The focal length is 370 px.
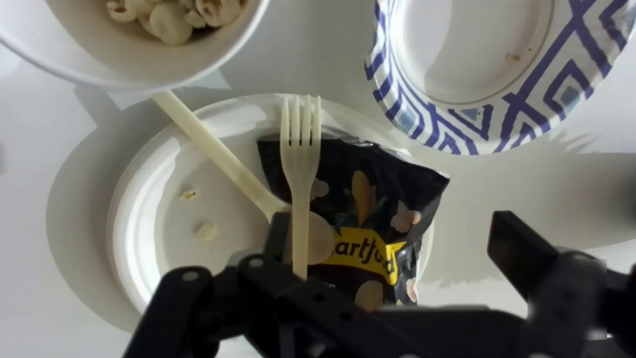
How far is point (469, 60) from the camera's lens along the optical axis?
0.237m

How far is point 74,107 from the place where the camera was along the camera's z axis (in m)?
0.221

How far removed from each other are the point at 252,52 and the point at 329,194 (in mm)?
98

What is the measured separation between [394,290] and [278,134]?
122 millimetres

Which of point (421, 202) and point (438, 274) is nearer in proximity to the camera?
point (421, 202)

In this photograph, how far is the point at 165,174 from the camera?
233 mm

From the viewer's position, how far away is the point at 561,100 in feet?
0.735

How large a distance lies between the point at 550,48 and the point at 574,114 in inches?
2.32

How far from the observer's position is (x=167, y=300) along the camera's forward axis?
0.318 feet

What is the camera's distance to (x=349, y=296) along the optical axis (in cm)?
25.3

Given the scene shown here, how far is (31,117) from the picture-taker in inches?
8.69

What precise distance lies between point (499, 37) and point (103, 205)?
27.9 centimetres

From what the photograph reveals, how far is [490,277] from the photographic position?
12.76 inches

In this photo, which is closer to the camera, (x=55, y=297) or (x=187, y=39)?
(x=187, y=39)

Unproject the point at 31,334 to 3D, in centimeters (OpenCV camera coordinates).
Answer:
(-22.4, 12.2, 29.2)

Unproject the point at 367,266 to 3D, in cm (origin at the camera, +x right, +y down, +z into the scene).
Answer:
(3.2, 5.7, 23.9)

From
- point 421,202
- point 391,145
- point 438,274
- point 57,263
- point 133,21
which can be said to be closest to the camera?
point 133,21
